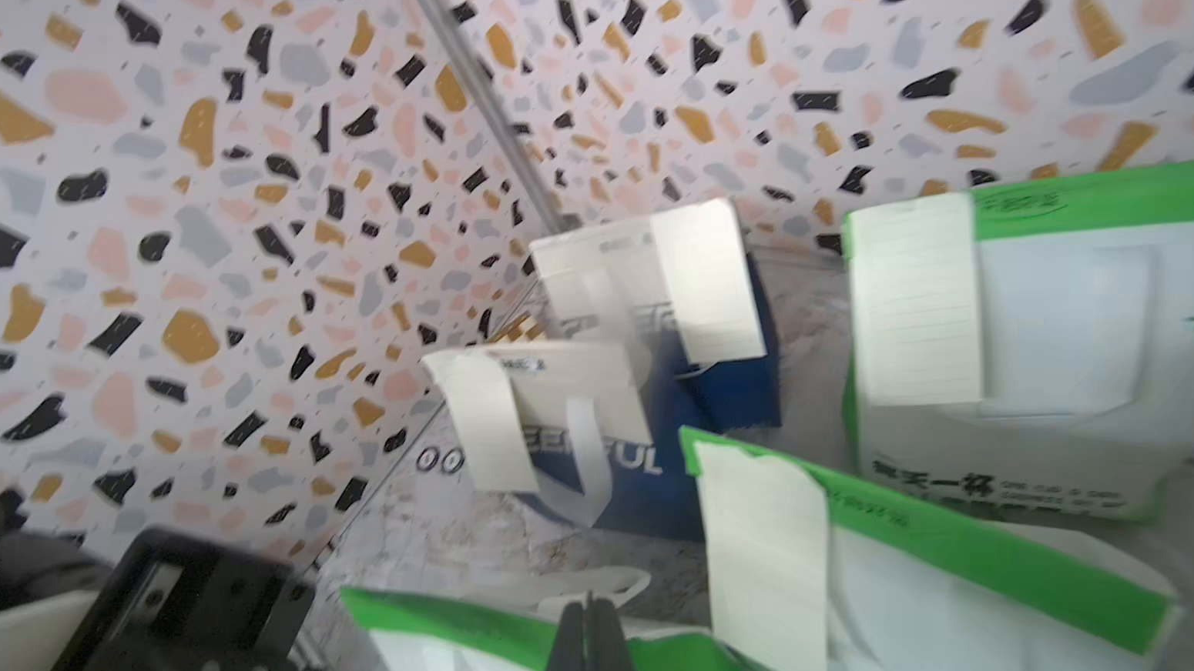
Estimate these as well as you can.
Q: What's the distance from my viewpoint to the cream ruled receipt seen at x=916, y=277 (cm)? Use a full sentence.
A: The cream ruled receipt seen at x=916, y=277 has a depth from the camera of 35.0 cm.
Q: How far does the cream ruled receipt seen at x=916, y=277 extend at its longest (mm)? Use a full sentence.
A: At full length, the cream ruled receipt seen at x=916, y=277 measures close to 137 mm.
